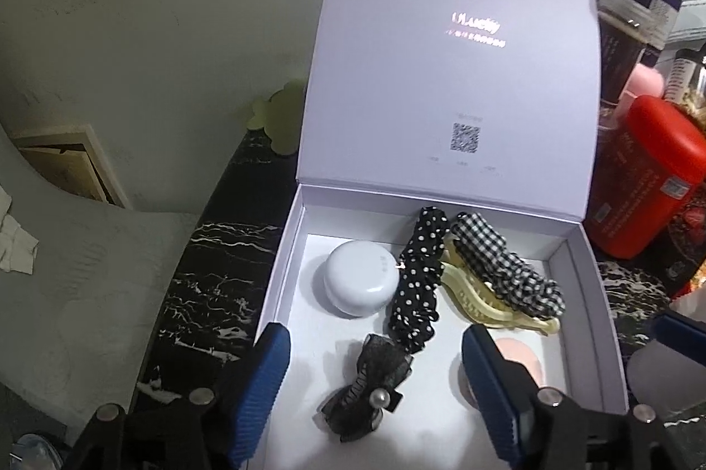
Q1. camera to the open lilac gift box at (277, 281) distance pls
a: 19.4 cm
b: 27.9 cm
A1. a

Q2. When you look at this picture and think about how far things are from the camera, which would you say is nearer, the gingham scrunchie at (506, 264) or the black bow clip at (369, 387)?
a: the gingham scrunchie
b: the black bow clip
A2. b

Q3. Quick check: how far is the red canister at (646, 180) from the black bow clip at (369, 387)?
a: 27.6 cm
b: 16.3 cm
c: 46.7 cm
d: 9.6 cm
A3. a

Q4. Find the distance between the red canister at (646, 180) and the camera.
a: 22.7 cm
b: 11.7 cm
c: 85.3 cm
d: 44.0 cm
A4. a

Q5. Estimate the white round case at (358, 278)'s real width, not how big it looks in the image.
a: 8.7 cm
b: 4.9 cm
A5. b

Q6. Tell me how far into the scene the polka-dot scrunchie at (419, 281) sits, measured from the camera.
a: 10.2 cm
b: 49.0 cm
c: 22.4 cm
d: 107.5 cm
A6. c

